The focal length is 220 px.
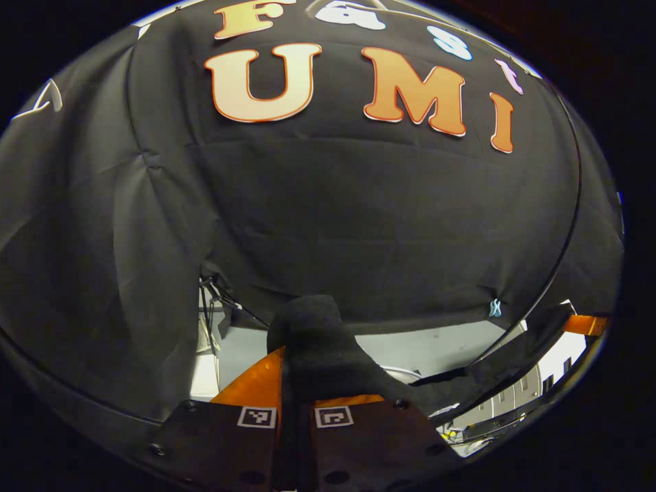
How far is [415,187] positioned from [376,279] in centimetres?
46.3

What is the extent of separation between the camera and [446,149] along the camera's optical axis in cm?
56.1

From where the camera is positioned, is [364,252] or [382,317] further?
[382,317]

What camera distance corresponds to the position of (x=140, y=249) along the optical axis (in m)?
0.491

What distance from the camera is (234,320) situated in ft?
3.368

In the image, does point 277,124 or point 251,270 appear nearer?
point 277,124

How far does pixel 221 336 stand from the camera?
3.234ft

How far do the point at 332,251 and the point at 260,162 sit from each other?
1.410 ft

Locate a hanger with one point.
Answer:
(43, 104)

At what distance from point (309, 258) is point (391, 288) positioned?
420 millimetres

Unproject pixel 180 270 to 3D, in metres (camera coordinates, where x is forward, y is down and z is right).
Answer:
(0.648, 0.099, -0.526)

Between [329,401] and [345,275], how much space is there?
2.661ft

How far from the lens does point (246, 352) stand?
0.944 metres

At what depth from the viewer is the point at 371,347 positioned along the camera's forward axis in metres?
1.058

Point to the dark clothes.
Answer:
(314,342)

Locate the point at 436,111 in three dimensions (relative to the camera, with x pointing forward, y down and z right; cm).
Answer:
(48.0, -45.4, 34.7)

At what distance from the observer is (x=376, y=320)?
1122 millimetres

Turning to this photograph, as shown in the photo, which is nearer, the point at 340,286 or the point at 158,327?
the point at 158,327

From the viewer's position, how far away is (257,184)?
2.048 feet
